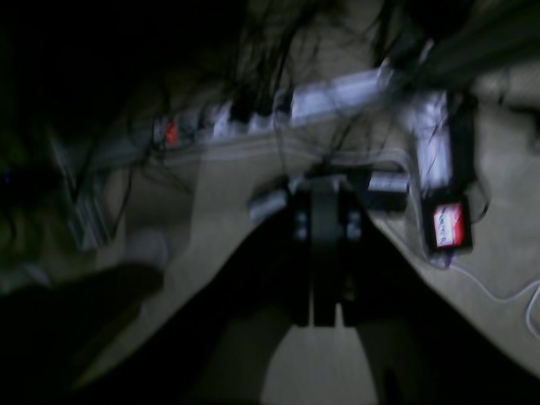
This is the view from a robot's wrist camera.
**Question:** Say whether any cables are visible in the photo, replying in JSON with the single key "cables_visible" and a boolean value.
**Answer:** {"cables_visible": true}

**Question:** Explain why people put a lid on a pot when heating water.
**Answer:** A lid traps heat and steam, so the water boils sooner.

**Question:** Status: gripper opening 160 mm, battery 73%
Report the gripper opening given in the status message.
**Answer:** 160 mm

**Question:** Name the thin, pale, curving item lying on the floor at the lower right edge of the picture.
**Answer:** A white cable

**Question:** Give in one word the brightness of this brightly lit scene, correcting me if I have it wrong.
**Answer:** Dim

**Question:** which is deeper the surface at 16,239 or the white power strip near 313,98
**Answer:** surface at 16,239

